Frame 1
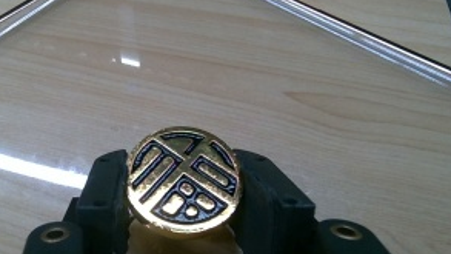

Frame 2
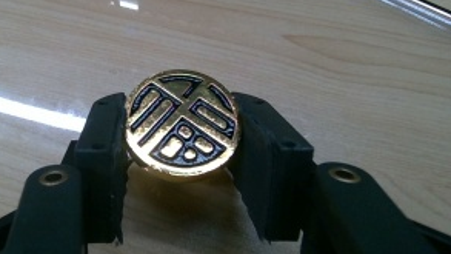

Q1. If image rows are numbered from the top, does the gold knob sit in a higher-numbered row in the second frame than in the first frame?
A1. no

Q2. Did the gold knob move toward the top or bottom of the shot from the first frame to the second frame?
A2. top

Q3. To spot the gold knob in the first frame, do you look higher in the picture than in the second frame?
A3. no

